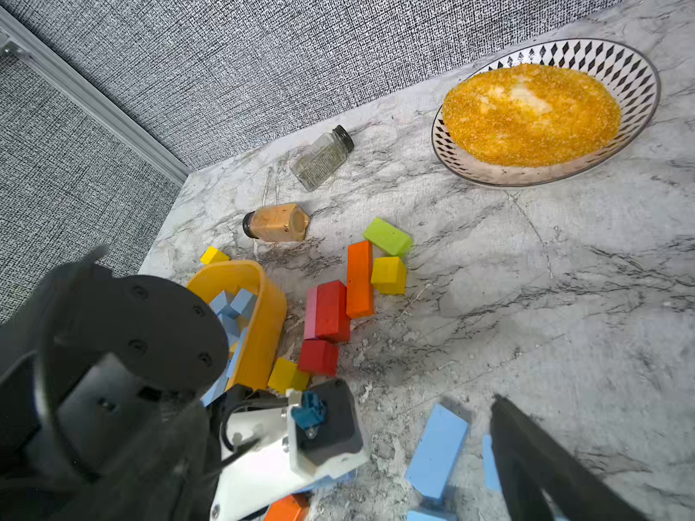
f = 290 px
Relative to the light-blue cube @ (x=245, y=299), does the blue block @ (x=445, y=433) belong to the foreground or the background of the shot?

the foreground

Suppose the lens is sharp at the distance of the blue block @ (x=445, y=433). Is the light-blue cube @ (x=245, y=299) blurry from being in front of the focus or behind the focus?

behind the focus

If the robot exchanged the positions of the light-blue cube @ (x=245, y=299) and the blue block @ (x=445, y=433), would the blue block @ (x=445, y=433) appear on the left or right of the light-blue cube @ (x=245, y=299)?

left

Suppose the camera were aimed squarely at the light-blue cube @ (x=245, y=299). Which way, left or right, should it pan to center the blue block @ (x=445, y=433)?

right

